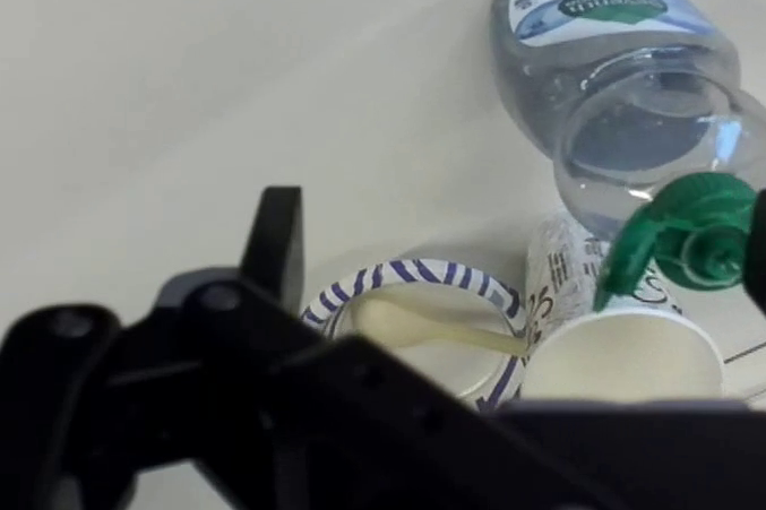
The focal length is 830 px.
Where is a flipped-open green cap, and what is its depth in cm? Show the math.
Pixel: (702, 200)
Edge pixels: (665, 186), (681, 287)
Span in the image = √((681 − 665)² + (287 − 186)²) = 102 px
Actual span ≈ 2.5 cm
Depth = focal length × actual span ÷ span in the image = 830 × 2.5 ÷ 102 = 20.3 cm
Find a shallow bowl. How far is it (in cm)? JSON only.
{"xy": [418, 271], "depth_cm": 43.0}
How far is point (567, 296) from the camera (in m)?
0.364
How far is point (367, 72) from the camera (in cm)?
42.0
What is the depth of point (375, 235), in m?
0.462
